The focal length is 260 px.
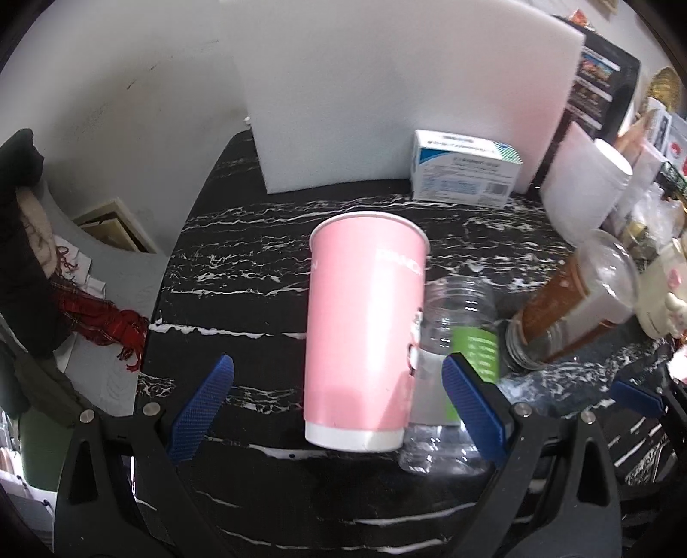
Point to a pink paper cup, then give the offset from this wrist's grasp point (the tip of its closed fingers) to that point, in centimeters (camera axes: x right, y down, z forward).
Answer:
[365, 326], offset (1.5, -0.7, 0.9)

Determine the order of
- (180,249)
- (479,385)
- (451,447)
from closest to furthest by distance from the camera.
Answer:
(479,385) → (451,447) → (180,249)

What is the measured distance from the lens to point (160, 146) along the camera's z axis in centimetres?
44.4

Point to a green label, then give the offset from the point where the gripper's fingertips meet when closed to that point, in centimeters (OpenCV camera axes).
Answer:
[478, 348], offset (8.3, 0.9, 0.5)

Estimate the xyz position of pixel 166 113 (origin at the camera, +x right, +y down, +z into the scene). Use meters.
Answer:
(-0.354, -0.334, 0.381)

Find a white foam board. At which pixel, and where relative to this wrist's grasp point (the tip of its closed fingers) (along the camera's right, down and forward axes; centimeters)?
(404, 95), offset (6.6, -21.4, 8.2)

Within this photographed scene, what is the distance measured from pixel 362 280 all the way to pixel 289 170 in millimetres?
202

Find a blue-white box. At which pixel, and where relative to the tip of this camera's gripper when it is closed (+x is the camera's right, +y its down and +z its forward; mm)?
[464, 170], offset (134, -146, 112)

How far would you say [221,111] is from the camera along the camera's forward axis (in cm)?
40.0

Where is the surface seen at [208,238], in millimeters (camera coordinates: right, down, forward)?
(-154, -43, 282)

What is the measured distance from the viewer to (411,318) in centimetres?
14.7

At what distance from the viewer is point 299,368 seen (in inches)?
7.74

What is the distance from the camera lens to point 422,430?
0.13m

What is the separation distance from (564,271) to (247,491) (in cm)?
27.0

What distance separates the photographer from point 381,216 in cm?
16.0

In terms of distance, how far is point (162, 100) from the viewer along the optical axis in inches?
13.99

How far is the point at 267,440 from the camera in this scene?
6.54 inches

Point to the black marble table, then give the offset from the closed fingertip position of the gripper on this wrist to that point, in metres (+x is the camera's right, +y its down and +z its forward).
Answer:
(241, 253), offset (-0.102, -0.057, 0.133)

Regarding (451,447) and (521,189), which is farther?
(521,189)

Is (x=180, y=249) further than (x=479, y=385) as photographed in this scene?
Yes

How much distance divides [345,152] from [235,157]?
0.693 ft

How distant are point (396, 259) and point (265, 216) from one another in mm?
190
